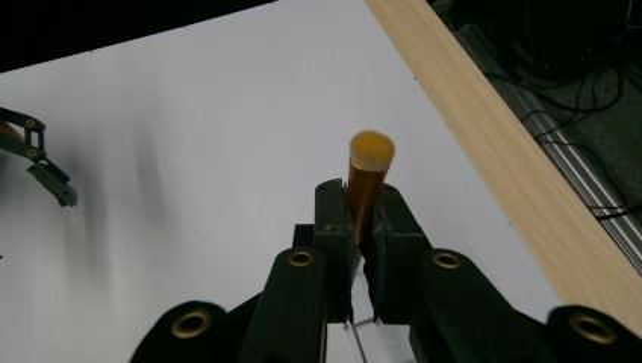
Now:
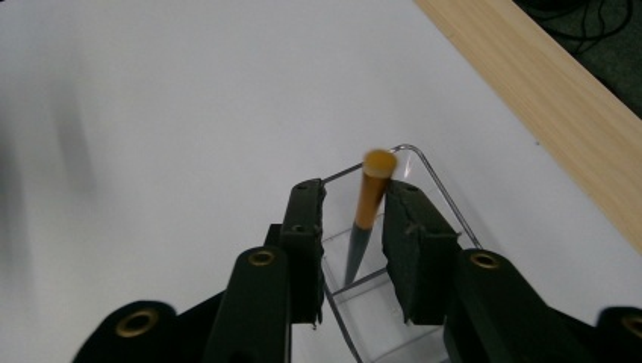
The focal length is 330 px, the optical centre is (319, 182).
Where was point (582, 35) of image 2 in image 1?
[575, 107]
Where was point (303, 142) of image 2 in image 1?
hidden
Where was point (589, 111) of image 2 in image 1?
[554, 201]
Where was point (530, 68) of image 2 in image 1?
[513, 161]
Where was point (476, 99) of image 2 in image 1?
[467, 183]
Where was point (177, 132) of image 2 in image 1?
[233, 179]
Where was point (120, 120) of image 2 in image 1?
[187, 162]
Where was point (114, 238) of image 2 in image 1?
[177, 258]
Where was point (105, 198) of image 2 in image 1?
[171, 225]
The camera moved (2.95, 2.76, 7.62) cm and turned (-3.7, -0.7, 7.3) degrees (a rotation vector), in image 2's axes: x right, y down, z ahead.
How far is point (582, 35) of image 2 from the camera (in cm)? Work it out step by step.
Same point in image 1: (575, 107)
Lens distortion: small
With the camera's turn undone = (575, 107) rotated by (3.7, 0.7, -7.3) degrees = (573, 50)
Shift in y = 50 − 35 = 15 px
Pixels from centre = 50 − 182 = -132 px
Depth = (focal length × move down − pixels from centre × move ahead) ÷ shift = (330 × 2.76 − (-132) × 7.62) ÷ 15 = (910.8 − (-1005.84)) ÷ 15 = 1916.64 ÷ 15 = 127.8 cm
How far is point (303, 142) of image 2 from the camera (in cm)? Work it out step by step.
Same point in image 1: hidden, so can't triangulate
Depth ≈ 26.1 cm
